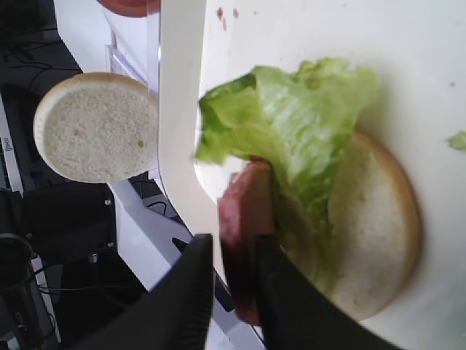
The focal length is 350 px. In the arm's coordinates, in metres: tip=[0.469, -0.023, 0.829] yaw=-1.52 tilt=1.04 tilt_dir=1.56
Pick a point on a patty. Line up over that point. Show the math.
Patty: pixel (244, 211)
Spot straight below the gripper: (234, 262)
Offset right in the image ≈ 0.004 m
Offset up in the image ≈ 0.021 m
Image right, in the arm's axes = (cos(yaw), sin(yaw)) = (cos(-1.52), sin(-1.52)) = (0.051, -0.999)
Image up, in the arm's axes = (-sin(yaw), cos(yaw)) = (0.999, 0.051)
Move = offset right × image right + offset up × image up = 0.004 × (0.051, -0.999) + 0.021 × (0.999, 0.051) = (0.021, -0.003) m
New position = tip + move = (0.469, -0.023) + (0.021, -0.003) = (0.490, -0.026) m
Distance to move = √(0.021² + (-0.003)²) = 0.021 m
Lined up before the move (within 0.02 m)? 0.021 ≥ 0.02, so no
